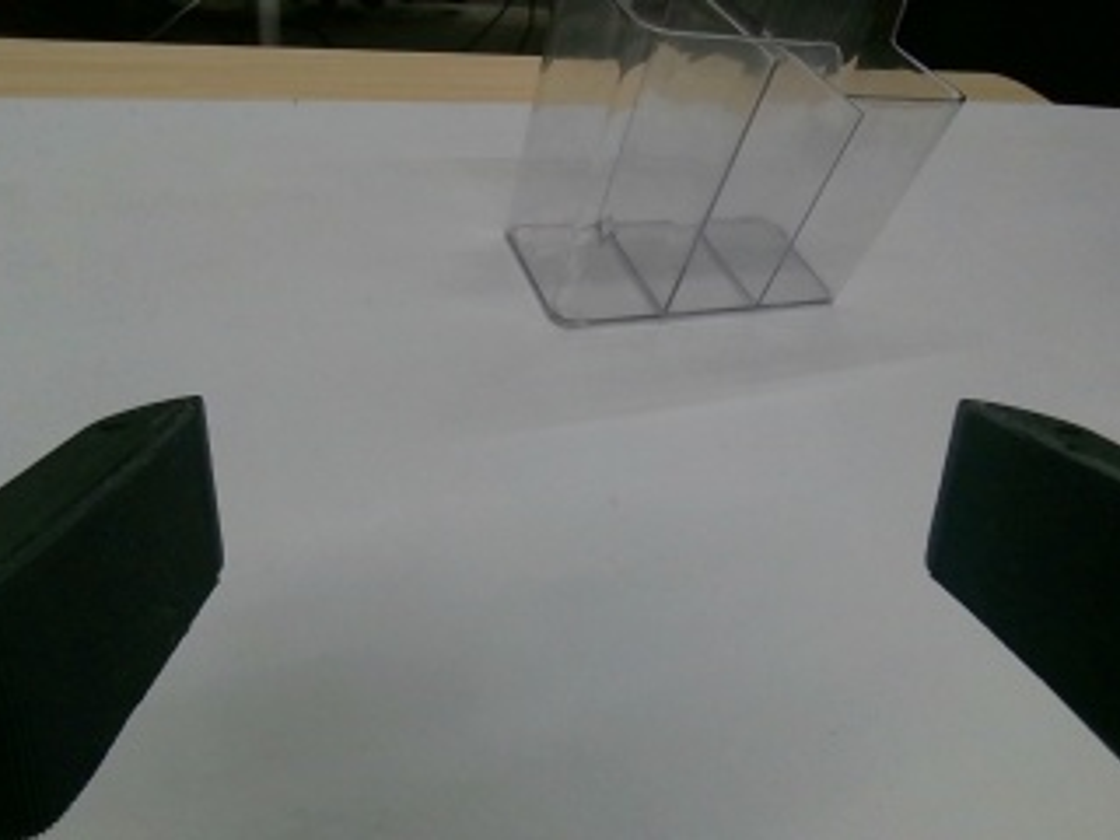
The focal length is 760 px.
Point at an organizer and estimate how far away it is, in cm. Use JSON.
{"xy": [740, 124], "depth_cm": 23.4}
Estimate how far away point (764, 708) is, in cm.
18.4
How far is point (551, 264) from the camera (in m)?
0.271
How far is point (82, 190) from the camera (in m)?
0.263
